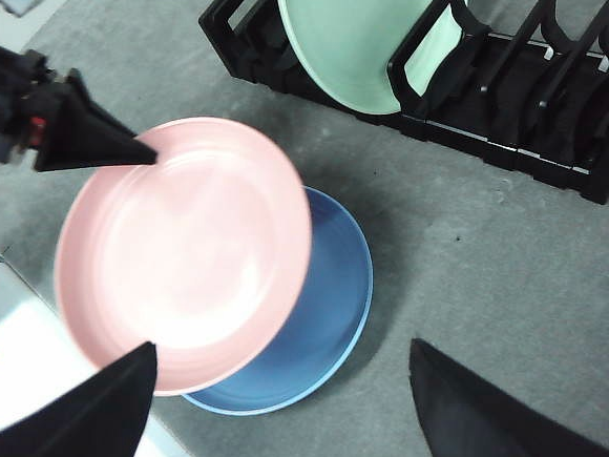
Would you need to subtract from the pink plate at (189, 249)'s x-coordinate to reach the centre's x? no
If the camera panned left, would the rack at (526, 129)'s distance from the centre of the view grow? yes
